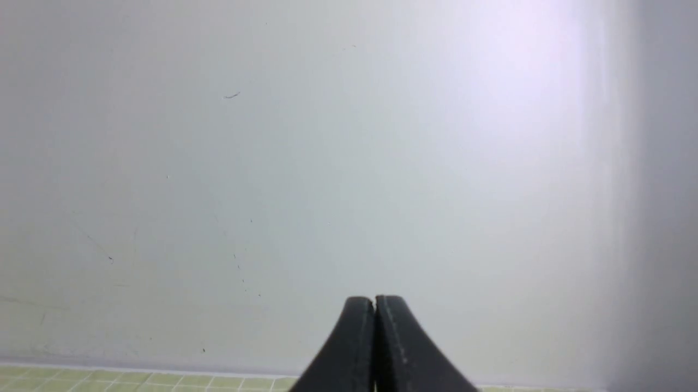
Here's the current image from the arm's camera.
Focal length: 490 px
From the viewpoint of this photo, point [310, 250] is 79.6cm away.
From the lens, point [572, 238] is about 78.6cm away.
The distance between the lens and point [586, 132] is 76.3cm.
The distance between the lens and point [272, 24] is 75.4cm.
